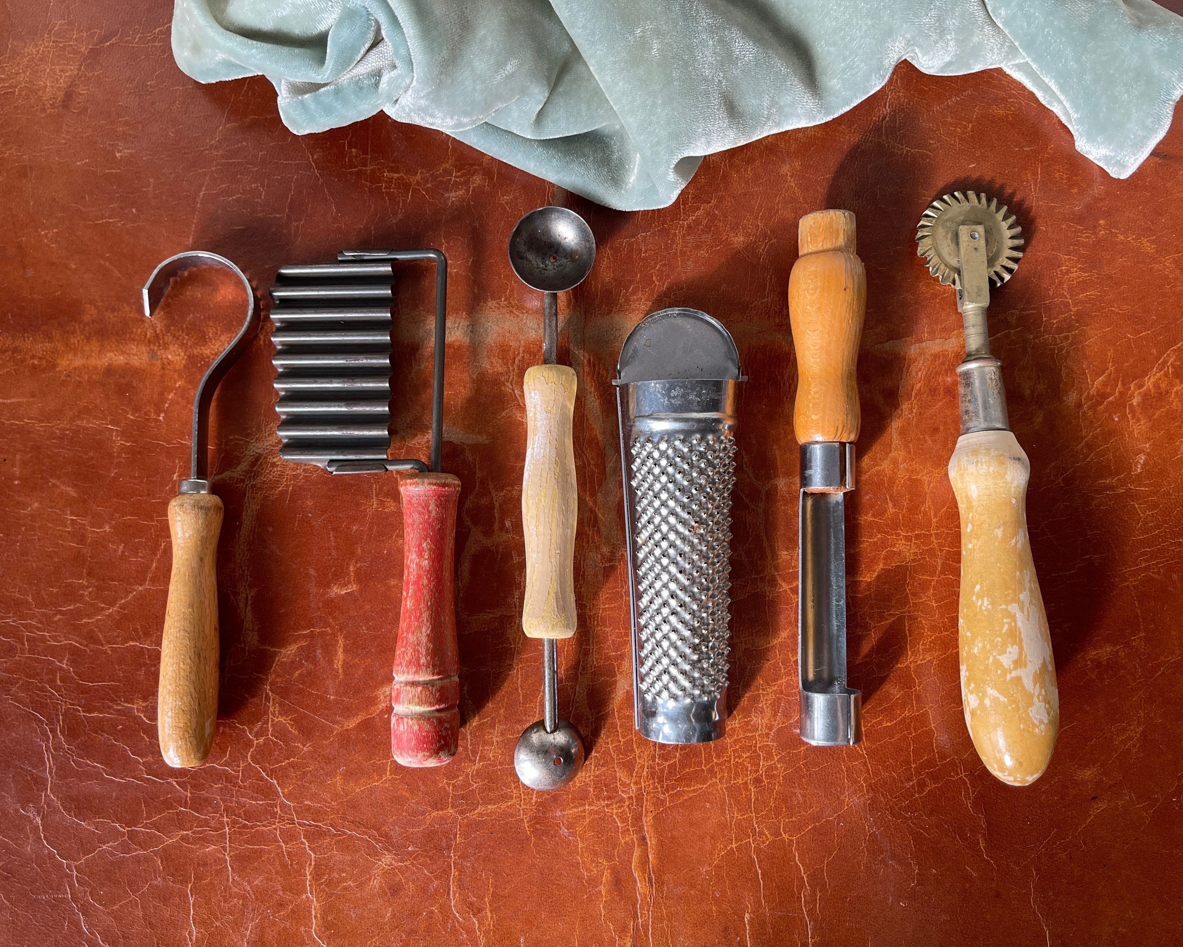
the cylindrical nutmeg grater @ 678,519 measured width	32 mm.
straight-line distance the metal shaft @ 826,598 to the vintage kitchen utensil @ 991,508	58 mm.
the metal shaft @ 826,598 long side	96 mm.
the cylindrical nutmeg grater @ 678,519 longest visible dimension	135 mm.
